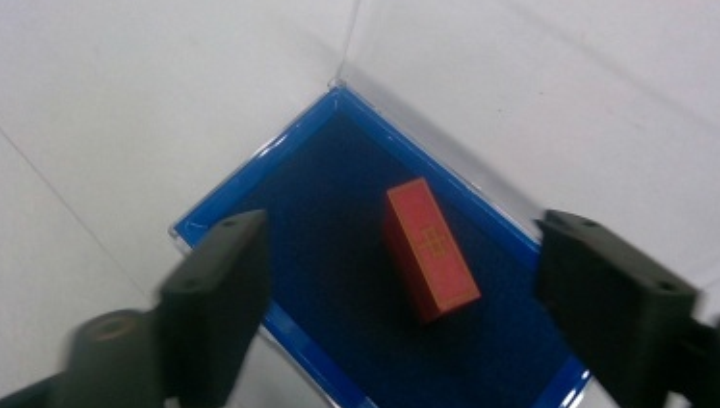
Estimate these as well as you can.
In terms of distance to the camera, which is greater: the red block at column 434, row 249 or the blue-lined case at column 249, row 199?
The blue-lined case.
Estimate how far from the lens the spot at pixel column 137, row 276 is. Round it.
About 16 centimeters.
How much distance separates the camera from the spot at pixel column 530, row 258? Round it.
About 14 centimeters.
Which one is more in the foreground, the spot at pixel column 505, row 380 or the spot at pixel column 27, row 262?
The spot at pixel column 505, row 380.
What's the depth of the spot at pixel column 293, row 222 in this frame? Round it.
About 15 centimeters.
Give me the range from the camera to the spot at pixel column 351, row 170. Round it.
About 15 centimeters.
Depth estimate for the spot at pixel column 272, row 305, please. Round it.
About 14 centimeters.
